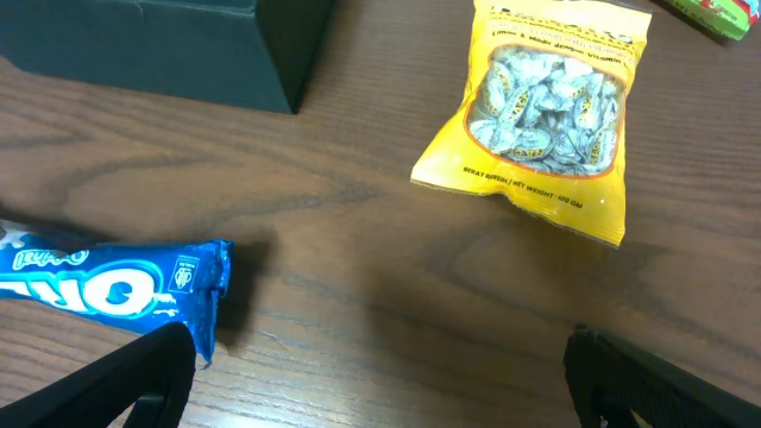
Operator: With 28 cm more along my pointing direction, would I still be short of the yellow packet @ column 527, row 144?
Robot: No.
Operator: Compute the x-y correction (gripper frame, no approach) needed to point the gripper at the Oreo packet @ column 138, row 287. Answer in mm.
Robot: Left 105 mm, down 29 mm.
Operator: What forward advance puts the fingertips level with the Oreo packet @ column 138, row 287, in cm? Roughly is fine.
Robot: 7 cm.
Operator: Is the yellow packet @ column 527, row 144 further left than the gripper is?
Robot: No.
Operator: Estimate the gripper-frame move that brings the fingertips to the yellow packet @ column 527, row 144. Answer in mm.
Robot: Right 77 mm, up 20 mm, forward 125 mm.
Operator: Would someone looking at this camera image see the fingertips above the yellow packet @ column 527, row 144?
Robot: No.
